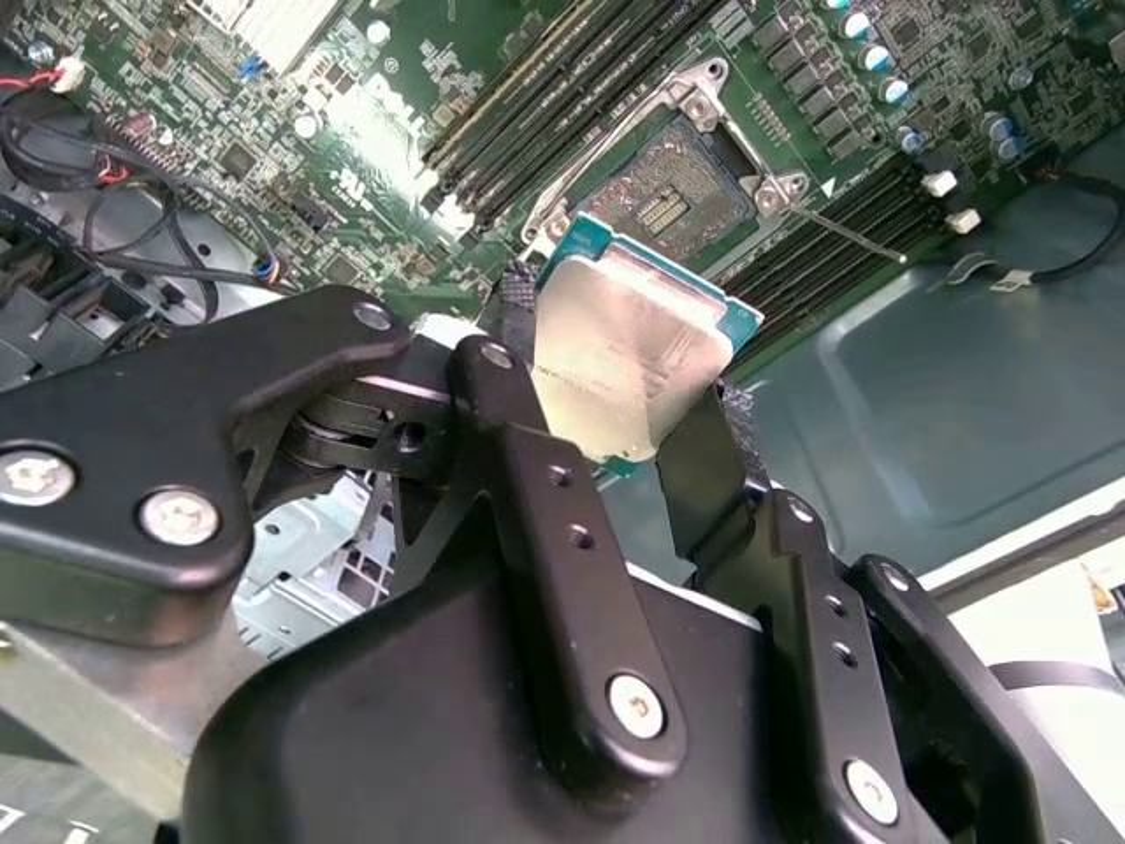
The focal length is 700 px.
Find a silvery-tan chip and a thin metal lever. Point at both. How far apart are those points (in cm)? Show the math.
Silvery-tan chip: pixel (635, 345), depth ~ 14.5 cm
Thin metal lever: pixel (842, 227), depth ~ 28.6 cm
Offset across the image ~ 11.9 cm
Depth offset = 28.6 - 14.5 = 14.1 cm
Straight-line distance = sqrt(offset across the image**2 + depth offset**2) = sqrt(11.9**2 + 14.1**2) = 18.5 cm
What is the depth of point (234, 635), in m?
0.066
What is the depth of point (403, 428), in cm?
10.6
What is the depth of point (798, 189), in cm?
27.8
